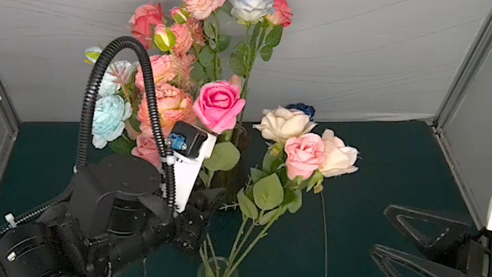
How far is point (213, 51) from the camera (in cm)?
83.1
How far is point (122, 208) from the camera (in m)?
0.389
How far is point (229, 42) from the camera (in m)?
0.845
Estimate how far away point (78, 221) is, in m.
0.402
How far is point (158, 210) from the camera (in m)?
0.388
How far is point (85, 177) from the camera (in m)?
0.383
